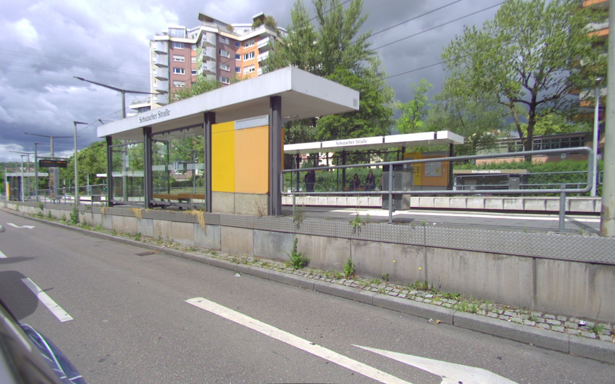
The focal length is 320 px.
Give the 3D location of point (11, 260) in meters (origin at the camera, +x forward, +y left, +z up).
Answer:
(7.44, 6.79, -1.58)

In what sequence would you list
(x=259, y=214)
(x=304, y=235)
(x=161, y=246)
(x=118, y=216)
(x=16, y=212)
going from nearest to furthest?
(x=304, y=235)
(x=259, y=214)
(x=161, y=246)
(x=118, y=216)
(x=16, y=212)

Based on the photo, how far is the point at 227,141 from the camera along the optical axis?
722 cm

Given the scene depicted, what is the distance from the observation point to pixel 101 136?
40.7ft

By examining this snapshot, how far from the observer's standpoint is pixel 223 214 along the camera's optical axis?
7330mm

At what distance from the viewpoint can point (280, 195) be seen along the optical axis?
247 inches

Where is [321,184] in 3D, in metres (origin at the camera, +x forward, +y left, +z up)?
(31.28, -1.86, 0.60)

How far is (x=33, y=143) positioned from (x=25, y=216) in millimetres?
5128

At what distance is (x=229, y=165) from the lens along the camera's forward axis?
282 inches

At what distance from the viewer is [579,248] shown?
10.6ft

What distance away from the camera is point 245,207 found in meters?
6.83

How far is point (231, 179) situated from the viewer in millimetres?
7144

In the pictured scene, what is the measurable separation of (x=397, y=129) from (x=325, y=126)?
102 ft

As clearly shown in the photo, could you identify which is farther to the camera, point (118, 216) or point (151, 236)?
point (118, 216)

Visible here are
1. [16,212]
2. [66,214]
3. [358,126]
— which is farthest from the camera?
[358,126]

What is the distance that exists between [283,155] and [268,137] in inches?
18.9

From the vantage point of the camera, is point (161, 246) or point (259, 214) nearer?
point (259, 214)

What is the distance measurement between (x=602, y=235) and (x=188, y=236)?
7.90m

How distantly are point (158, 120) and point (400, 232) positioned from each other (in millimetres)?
7660

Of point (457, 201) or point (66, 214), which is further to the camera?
point (66, 214)

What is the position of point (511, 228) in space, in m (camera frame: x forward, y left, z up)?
(3.75, -2.45, -0.43)

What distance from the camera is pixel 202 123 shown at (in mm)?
9379

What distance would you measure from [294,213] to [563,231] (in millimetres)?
4595
